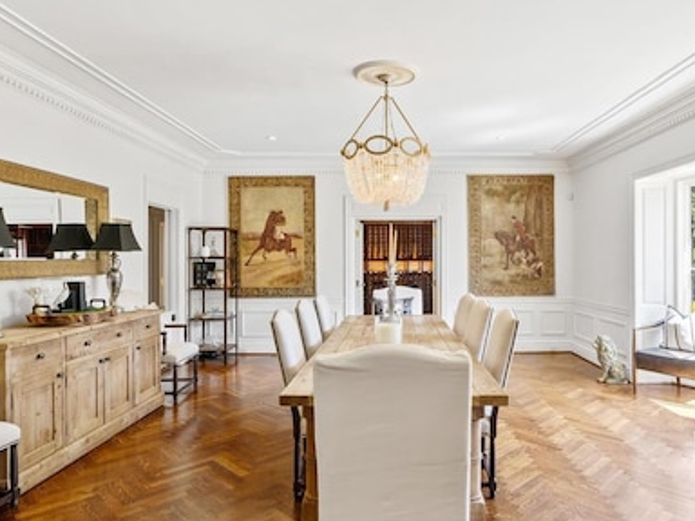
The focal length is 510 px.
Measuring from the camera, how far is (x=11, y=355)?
3021 millimetres

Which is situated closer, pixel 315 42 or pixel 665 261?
pixel 315 42

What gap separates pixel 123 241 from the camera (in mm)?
4344

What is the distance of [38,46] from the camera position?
345 cm

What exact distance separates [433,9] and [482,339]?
201 cm

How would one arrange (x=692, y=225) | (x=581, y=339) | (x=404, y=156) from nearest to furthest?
(x=404, y=156)
(x=692, y=225)
(x=581, y=339)

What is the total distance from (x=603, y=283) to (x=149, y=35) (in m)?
5.35

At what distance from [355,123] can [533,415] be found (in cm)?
326

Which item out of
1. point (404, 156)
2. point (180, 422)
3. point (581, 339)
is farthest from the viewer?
point (581, 339)

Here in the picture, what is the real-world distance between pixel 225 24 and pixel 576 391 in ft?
14.3

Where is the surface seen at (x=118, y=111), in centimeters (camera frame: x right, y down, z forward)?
(-203, -134, 484)

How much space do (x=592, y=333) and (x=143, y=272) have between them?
5328mm

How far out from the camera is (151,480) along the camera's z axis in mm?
3208

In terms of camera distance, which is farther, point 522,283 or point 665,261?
point 522,283

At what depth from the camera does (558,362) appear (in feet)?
20.3

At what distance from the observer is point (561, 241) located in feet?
22.6

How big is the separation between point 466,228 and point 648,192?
93.6 inches

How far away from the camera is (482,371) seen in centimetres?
266

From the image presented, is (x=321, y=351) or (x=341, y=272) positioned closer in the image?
(x=321, y=351)

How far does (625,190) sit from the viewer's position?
17.8 feet

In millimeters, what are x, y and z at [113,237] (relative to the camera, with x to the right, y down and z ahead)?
(-1864, -180, 4320)

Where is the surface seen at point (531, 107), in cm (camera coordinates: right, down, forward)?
(172, -141, 459)

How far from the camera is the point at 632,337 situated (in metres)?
5.00
